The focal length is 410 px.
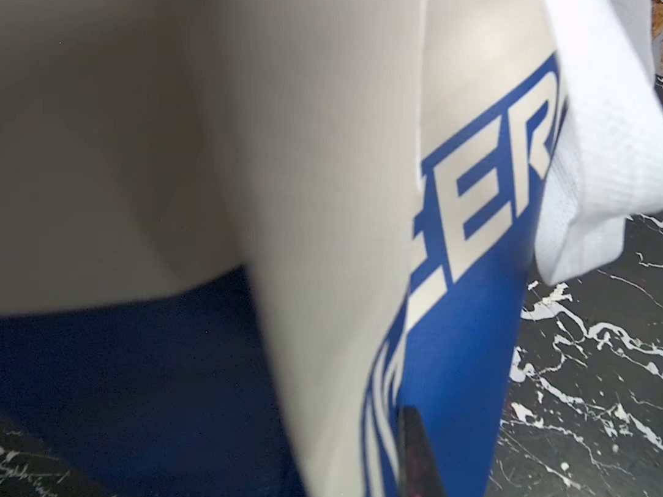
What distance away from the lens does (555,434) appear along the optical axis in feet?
0.725

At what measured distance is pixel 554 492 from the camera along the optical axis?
0.207 meters

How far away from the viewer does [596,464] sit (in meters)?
0.214

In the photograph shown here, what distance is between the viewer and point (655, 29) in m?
0.439

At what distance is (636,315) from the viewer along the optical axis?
0.260m

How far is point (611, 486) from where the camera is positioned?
208 millimetres

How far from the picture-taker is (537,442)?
21.9 centimetres

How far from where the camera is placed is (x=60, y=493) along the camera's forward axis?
20.9 cm
